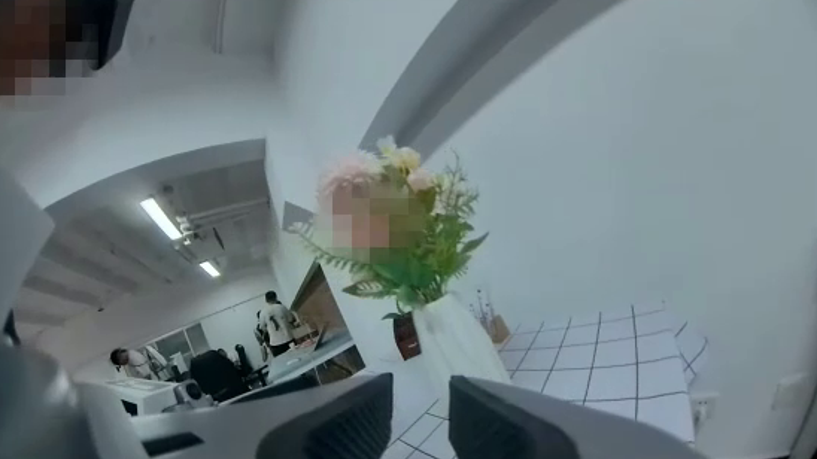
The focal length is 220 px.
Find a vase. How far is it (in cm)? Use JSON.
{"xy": [455, 342], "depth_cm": 18.5}
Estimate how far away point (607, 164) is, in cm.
37.7
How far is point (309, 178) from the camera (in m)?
1.157
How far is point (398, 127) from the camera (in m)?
0.729
